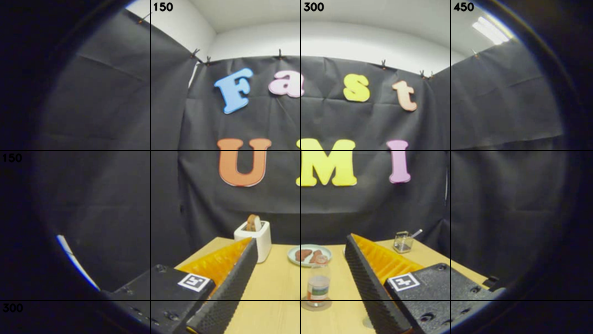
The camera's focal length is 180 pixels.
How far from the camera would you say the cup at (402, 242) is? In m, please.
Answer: 0.693
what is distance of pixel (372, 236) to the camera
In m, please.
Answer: 0.973
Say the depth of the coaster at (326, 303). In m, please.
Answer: 0.380
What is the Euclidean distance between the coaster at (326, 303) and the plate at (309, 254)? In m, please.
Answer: 0.362
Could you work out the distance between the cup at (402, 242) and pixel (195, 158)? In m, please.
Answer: 1.242
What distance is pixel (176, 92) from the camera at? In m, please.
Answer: 0.894
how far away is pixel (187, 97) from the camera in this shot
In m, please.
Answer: 0.999
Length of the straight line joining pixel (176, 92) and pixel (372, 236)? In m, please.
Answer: 1.632
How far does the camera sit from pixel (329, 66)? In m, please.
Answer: 1.140
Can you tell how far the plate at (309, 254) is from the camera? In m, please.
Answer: 0.741
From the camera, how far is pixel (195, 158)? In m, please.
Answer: 0.966
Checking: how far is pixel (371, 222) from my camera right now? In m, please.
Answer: 0.983
